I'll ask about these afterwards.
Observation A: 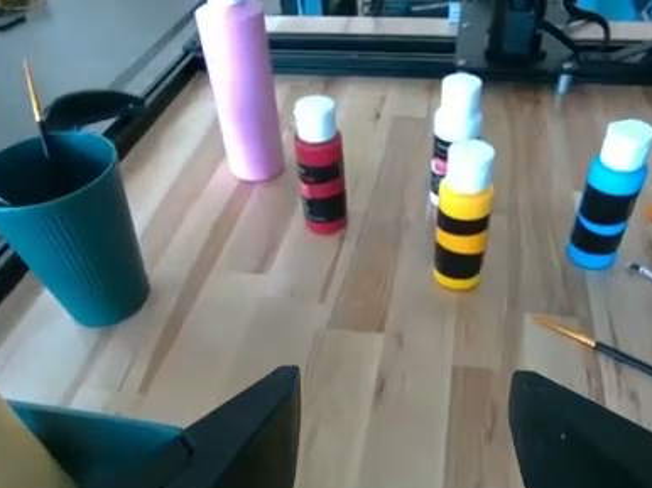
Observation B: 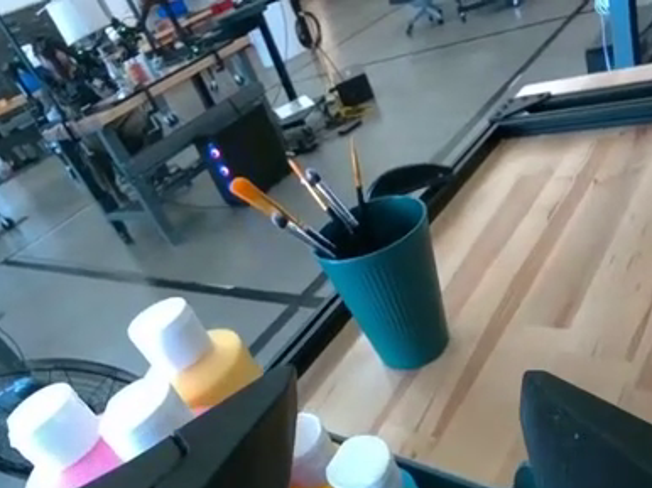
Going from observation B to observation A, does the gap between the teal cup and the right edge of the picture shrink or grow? Grow.
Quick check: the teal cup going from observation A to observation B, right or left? Right.
